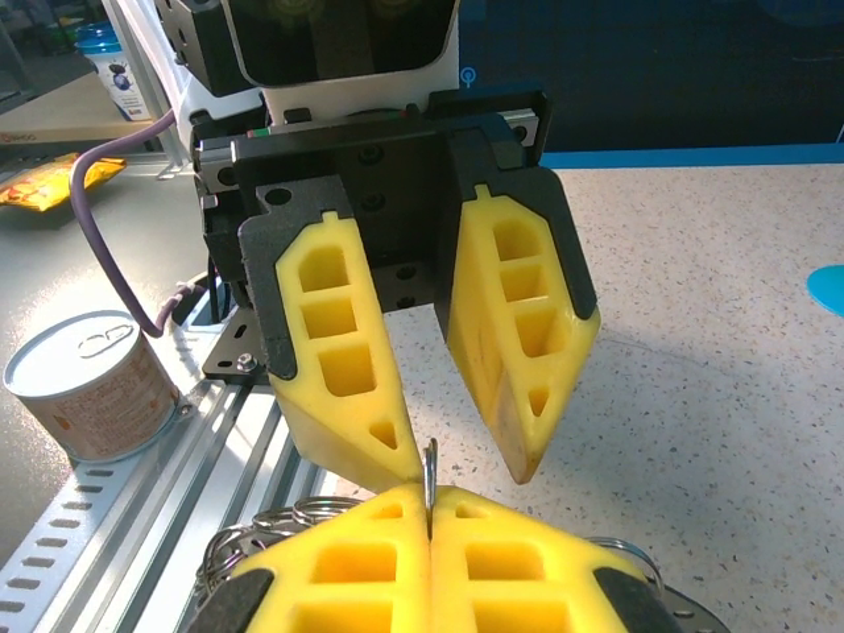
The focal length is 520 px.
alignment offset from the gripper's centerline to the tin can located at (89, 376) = 189 millimeters to the left; 81 millimeters down
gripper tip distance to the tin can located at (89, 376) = 269 millimeters
